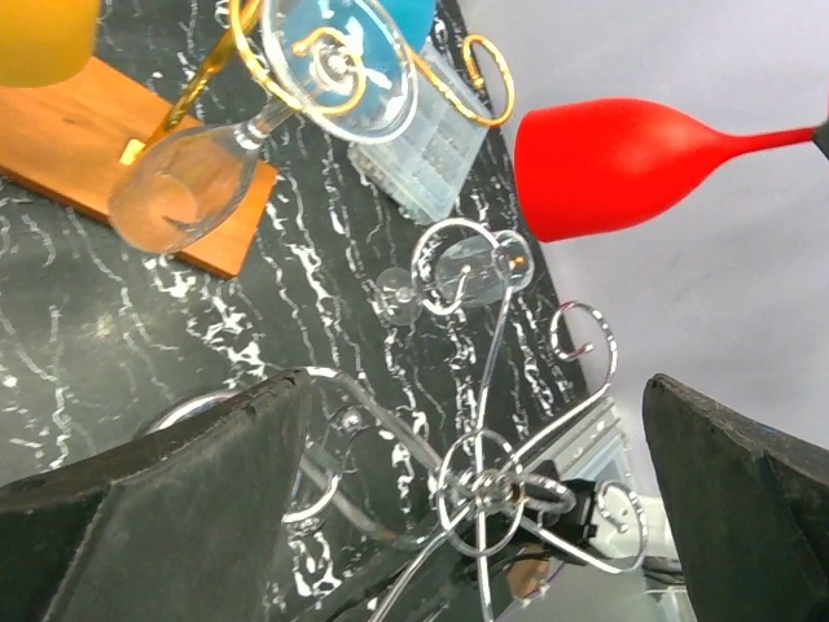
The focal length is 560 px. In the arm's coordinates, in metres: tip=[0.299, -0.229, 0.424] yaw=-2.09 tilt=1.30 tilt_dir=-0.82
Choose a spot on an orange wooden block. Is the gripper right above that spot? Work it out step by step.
Orange wooden block: at (45, 135)
Going straight down, the gripper lands at: (90, 445)
Error right in the image ~ -0.073 m
Error up in the image ~ 0.223 m
Image right, in the arm's axes = (cos(yaw), sin(yaw)) = (cos(-2.09), sin(-2.09)) = (-0.496, -0.868)
Image up, in the arm's axes = (-sin(yaw), cos(yaw)) = (0.868, -0.496)
Move = error right * image right + error up * image up = -0.073 * (-0.496, -0.868) + 0.223 * (0.868, -0.496) = (0.230, -0.047) m
Goal = tip + move = (0.299, -0.229) + (0.230, -0.047) = (0.529, -0.276) m
Length of the move = sqrt(0.230**2 + (-0.047)**2) = 0.235 m
Lined up (within 0.02 m)? 0.235 >= 0.02, so no
